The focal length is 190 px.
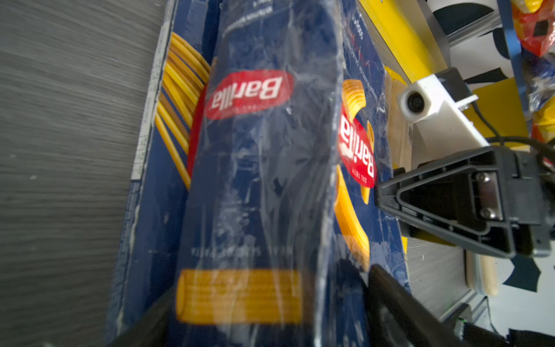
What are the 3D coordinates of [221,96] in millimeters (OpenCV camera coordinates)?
(-25, -26, 78)

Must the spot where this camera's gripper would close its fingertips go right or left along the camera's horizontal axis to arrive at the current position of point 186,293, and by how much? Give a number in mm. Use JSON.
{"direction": "left", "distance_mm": 31}

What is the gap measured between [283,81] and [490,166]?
0.149 meters

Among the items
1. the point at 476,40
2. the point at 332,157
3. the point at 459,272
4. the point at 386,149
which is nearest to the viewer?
the point at 332,157

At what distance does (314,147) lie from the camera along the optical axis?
0.214 ft

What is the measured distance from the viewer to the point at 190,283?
61mm

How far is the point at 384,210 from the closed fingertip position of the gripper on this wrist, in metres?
0.085

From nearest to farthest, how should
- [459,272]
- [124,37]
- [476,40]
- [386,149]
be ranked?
1. [124,37]
2. [386,149]
3. [459,272]
4. [476,40]

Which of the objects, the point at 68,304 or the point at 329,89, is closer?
the point at 329,89

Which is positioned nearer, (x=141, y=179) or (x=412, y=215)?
(x=141, y=179)

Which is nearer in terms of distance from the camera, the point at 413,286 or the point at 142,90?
the point at 142,90

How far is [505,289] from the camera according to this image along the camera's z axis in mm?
530

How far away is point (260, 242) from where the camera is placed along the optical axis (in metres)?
0.061

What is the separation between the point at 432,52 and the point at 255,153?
0.603 metres

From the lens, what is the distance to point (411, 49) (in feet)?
1.270

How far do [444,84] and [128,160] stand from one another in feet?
0.801

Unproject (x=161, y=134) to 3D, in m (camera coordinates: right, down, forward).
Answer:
(-0.061, -0.015, 0.095)

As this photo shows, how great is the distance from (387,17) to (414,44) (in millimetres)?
118

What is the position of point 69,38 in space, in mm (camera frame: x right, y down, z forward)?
(-115, -63, 103)

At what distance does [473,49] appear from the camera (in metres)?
0.647

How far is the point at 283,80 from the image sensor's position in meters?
0.075

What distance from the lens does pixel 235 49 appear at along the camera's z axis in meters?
0.083

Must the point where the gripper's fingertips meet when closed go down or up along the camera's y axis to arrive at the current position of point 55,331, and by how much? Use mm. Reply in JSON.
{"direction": "down", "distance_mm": 21}

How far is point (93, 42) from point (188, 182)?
94mm

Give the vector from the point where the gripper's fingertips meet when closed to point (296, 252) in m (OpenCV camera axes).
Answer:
(0.004, -0.026, -0.035)

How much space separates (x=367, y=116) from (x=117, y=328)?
17.4 centimetres

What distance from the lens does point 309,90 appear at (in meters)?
0.071
